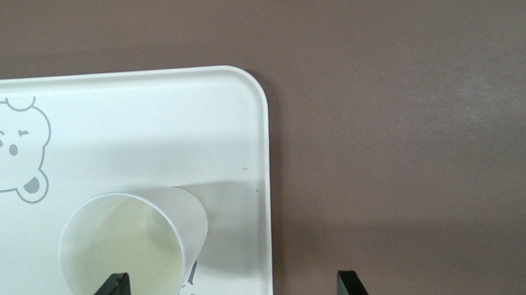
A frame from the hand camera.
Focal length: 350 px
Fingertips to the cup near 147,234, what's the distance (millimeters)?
141 mm
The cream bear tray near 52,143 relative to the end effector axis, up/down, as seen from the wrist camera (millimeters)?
50 mm up
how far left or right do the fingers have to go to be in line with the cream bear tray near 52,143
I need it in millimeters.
159 mm to the left
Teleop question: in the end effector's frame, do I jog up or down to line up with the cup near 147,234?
down
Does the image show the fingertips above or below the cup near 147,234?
below
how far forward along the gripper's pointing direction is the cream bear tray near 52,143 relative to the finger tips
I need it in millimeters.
135 mm
